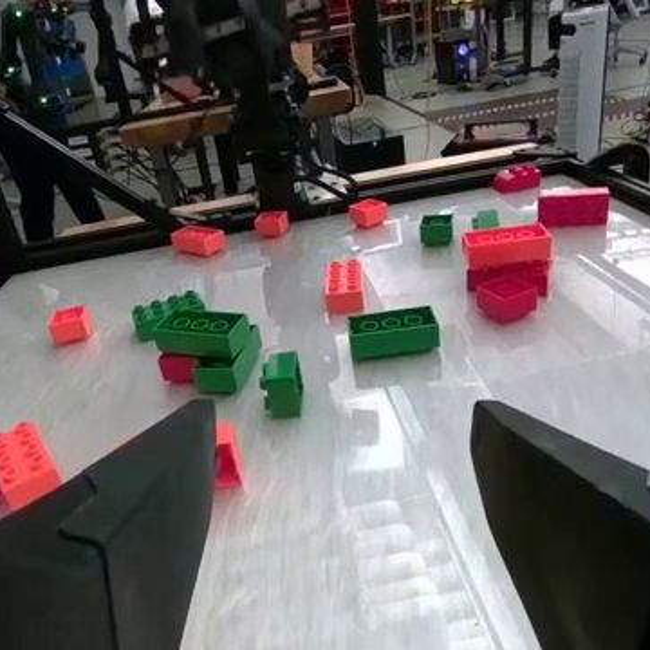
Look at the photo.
Approaching the orange brick at x=20, y=454 to sweep it apart from the green block at x=398, y=333: come at it from the right or left, in camera terms?
Answer: right
If you slide a sheet of paper up over the printed photo from its bottom edge, which of the green block at x=398, y=333 or the orange brick at x=20, y=454 gets hidden first?
Answer: the orange brick
Which way in the image should the green block at x=398, y=333 be dragged so it ends up nearer the orange brick at x=20, y=454, right or left?
Answer: left
